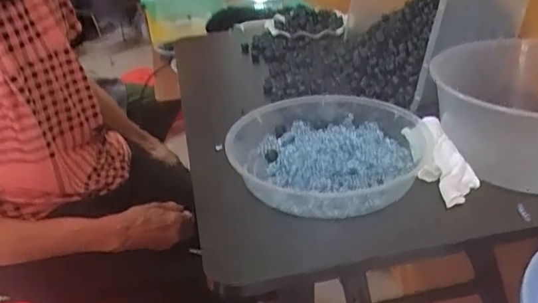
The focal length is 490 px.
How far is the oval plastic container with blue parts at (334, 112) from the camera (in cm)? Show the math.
Edge pixels: (226, 156), (428, 156)
Physical span: about 24.4 cm
Apparent span = 428 - 226 = 202 px
Distance = focal length * physical span / apparent span = 490 * 24.4 / 202 = 59.2 cm
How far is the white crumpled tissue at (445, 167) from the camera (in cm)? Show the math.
Edge pixels: (407, 128), (460, 204)
Physical span: about 10.3 cm
Apparent span = sqrt((460 - 407)^2 + (204 - 128)^2) = 93 px
Distance = focal length * physical span / apparent span = 490 * 10.3 / 93 = 54.3 cm
